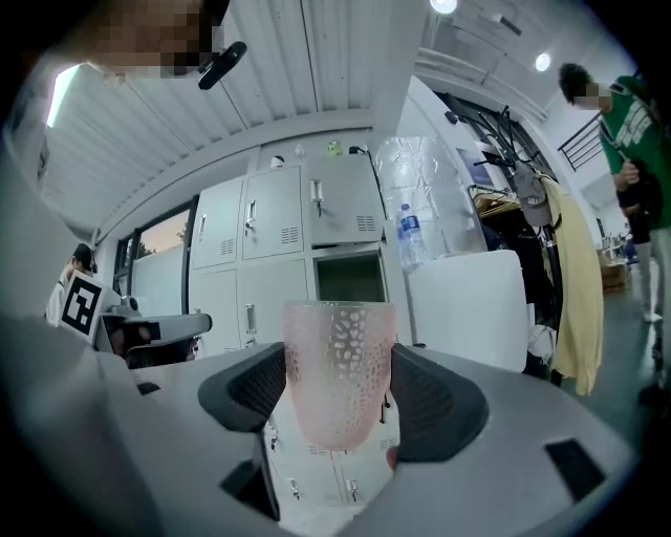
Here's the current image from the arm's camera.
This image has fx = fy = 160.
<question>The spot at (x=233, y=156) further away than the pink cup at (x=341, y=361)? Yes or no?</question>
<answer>yes</answer>
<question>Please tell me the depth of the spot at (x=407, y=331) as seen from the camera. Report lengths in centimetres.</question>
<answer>28.2 cm</answer>
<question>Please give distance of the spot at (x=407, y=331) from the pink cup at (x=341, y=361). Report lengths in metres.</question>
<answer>0.265 m</answer>
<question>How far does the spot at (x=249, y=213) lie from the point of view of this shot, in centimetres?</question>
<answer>61.6 cm</answer>
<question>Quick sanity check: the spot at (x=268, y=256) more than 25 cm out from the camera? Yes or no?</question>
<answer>yes</answer>
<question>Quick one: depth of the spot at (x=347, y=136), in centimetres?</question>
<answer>121.0 cm</answer>
